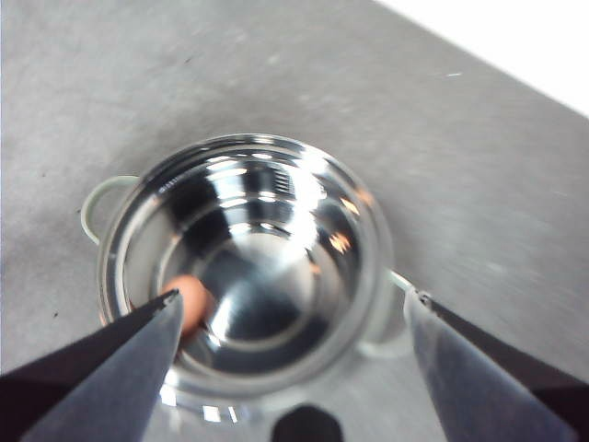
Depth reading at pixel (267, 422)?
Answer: Pixel (267, 422) lies at roughly 16 inches from the camera.
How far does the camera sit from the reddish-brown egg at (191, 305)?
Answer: In camera coordinates, the reddish-brown egg at (191, 305) has a depth of 15 inches.
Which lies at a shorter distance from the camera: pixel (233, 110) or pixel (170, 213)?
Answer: Comparing pixel (233, 110) with pixel (170, 213), the nearer to the camera is pixel (170, 213).
